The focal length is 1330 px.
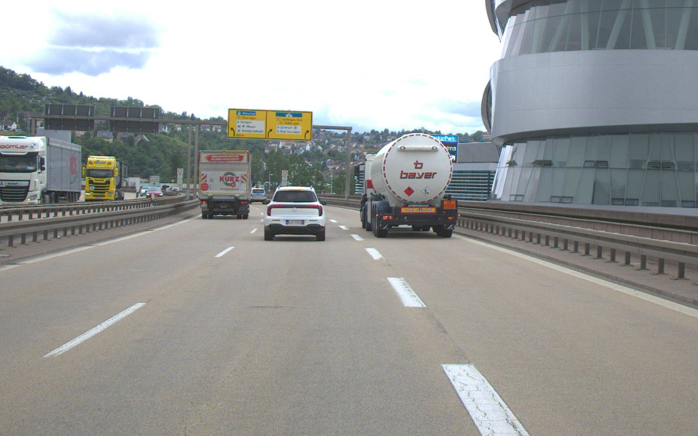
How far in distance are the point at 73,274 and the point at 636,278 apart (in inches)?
384

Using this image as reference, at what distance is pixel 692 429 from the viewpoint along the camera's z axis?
8737 mm

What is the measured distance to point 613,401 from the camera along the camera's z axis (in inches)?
390

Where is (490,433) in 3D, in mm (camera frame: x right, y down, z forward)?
(908, 1371, 8543)

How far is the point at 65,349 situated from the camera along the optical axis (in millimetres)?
12570

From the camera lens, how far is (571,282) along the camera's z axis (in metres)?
22.8

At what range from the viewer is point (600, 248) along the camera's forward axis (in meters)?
30.2

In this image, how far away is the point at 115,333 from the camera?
14147 mm

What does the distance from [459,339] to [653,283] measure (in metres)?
8.55

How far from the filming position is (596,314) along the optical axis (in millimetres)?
16818

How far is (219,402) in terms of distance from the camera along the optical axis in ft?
31.4

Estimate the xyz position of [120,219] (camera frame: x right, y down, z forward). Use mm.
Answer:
(-7880, 43, 45845)

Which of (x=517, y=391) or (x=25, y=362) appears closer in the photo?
(x=517, y=391)

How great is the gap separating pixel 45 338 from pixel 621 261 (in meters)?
16.5

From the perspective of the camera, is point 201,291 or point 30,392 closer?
point 30,392

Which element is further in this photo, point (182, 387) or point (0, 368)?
point (0, 368)

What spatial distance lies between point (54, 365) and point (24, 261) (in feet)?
53.1

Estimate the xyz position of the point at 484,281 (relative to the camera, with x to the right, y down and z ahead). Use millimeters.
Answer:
(2283, 1071, 22519)

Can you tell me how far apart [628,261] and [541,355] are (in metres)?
15.5

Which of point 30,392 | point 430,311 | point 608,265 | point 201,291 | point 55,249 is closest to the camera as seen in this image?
point 30,392

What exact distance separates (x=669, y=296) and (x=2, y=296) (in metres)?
9.61

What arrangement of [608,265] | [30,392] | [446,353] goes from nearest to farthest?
[30,392] → [446,353] → [608,265]

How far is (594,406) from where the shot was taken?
973 cm
